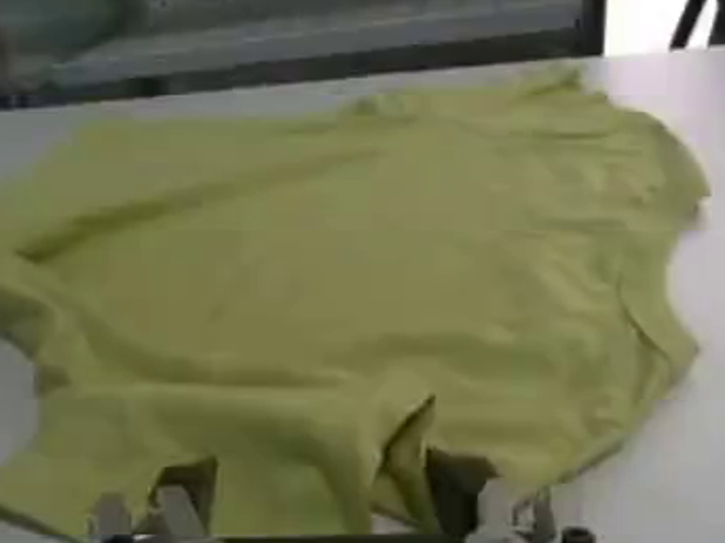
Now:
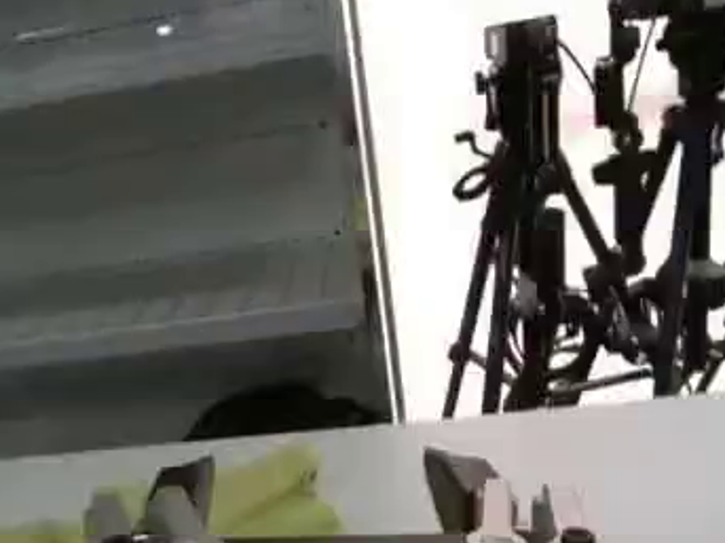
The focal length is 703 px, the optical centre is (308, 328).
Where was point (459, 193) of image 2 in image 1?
out of view
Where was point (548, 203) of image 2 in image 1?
out of view
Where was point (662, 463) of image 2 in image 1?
out of view
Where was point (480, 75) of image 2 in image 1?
out of view
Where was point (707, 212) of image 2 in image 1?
out of view
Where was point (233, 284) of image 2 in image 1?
out of view
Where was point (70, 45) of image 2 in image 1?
out of view
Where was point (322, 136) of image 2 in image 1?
out of view
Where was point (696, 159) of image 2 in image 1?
out of view
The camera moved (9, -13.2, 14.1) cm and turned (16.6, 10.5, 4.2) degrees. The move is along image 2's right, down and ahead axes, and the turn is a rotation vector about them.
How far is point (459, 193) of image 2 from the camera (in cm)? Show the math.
Match in image 1: out of view, so can't triangulate
Estimated depth ~ 120.2 cm
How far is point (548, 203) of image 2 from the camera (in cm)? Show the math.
Match in image 1: out of view, so can't triangulate
Estimated depth ~ 94.3 cm
